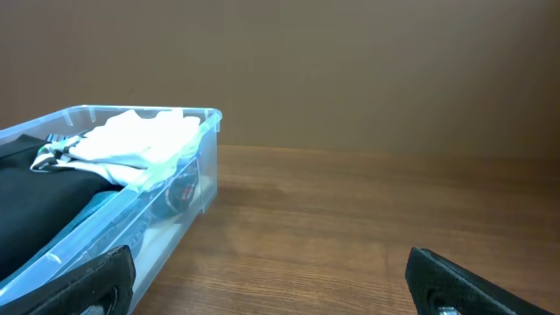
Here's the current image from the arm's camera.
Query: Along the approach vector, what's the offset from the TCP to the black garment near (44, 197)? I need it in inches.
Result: 5.8
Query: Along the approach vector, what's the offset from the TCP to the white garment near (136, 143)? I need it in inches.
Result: 8.8
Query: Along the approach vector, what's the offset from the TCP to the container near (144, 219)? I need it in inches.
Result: 6.4
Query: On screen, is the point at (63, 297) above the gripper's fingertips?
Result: no
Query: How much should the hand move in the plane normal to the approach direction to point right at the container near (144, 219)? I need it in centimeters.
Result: 13.6 to the left / 10.7 down
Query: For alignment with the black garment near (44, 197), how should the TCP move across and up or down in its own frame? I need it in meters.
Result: 0.218 to the left / 0.072 down
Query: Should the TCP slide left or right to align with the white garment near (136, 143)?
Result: left
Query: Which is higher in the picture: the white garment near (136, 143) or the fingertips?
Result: the white garment near (136, 143)
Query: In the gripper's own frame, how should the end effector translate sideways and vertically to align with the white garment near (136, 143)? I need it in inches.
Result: 6.3 to the left / 1.9 down
